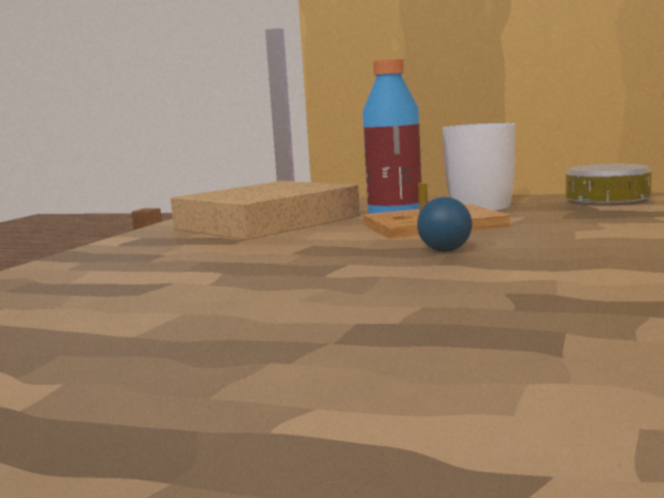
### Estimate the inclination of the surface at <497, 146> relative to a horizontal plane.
89°

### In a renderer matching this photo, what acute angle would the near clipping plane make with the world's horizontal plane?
79°

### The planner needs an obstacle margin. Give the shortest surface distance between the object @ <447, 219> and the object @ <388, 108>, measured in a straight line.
14.5 cm

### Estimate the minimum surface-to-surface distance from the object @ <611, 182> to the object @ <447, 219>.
22.9 cm

